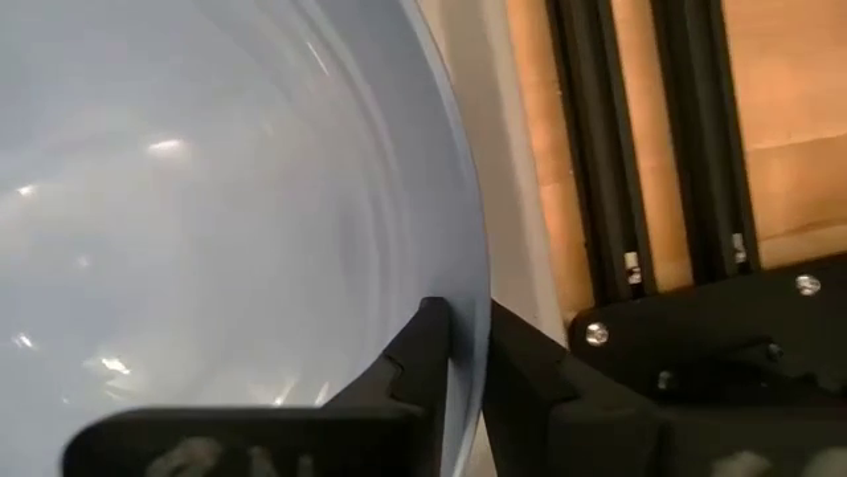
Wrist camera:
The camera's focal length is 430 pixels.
> the move, not forward, that aims the claw at the plate at [240, 199], in centimeters?
left: 7.3, up: 1.7
> Where along the depth axis is the plate at [240, 199], counting from the camera, in centimeters?
14.6
